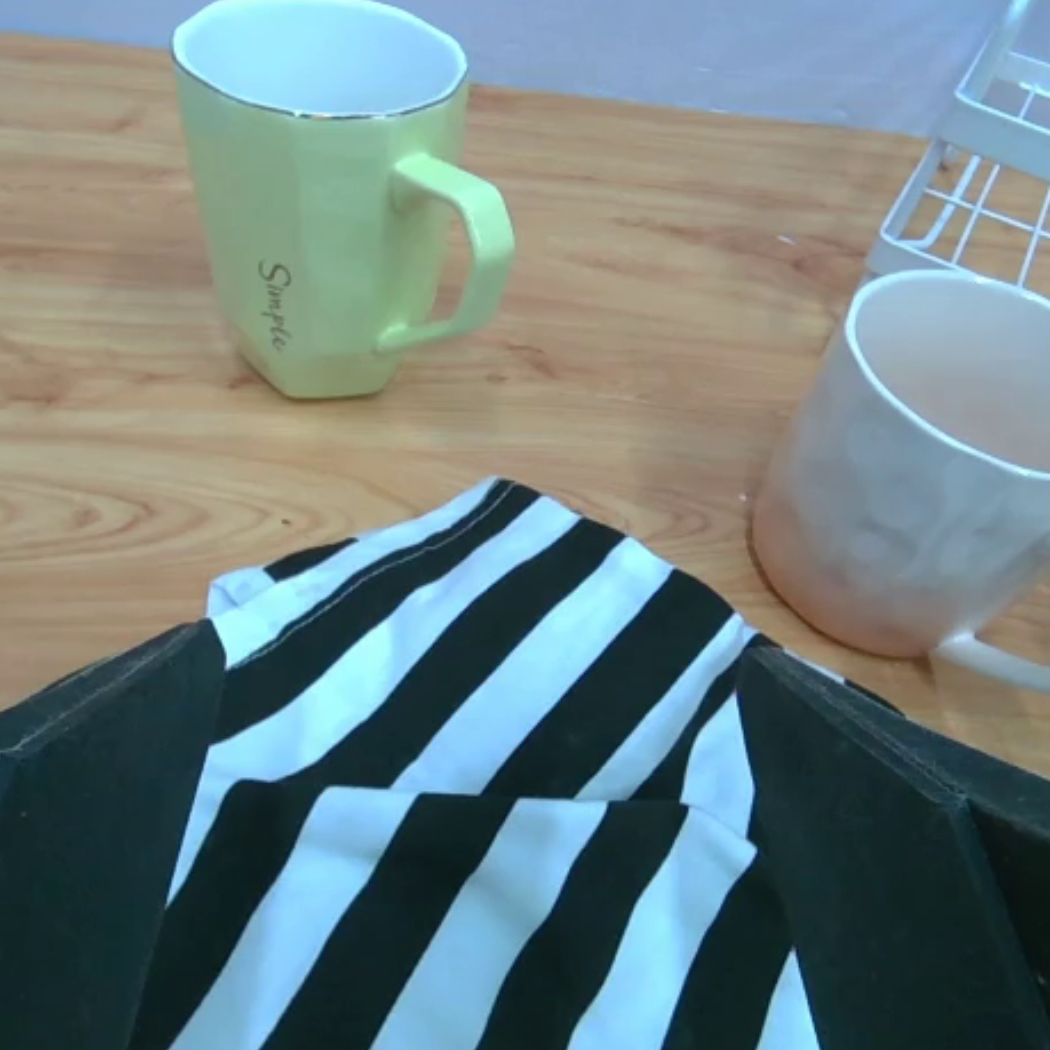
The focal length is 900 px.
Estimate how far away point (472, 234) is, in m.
0.242
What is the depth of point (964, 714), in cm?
27.1
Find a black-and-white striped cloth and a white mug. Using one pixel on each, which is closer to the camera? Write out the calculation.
Black-and-white striped cloth: at (472, 858), depth ≈ 19.8 cm
White mug: at (884, 458), depth ≈ 23.3 cm
Compare the depths: 19.8 < 23.3
Answer: black-and-white striped cloth
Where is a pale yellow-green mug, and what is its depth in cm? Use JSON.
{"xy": [309, 257], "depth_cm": 26.5}
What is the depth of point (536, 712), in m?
0.213
